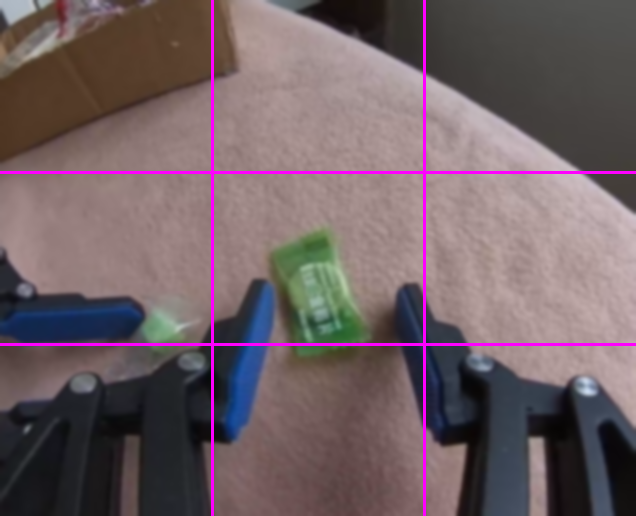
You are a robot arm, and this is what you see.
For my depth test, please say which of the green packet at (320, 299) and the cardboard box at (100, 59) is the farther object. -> The cardboard box
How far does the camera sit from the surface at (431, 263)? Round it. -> Approx. 14 cm
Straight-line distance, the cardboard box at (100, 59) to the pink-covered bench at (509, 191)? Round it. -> Approx. 23 cm
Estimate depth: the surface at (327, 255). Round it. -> Approx. 14 cm
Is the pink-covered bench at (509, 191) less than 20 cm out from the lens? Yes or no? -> Yes
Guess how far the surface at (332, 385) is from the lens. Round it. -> Approx. 12 cm
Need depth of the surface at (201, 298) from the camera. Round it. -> Approx. 14 cm
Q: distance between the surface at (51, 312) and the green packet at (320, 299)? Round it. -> Approx. 10 cm
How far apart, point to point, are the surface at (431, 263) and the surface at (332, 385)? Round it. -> Approx. 6 cm
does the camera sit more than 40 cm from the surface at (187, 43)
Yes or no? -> No
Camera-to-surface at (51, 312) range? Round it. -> Approx. 11 cm
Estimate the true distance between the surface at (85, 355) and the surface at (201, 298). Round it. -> Approx. 6 cm
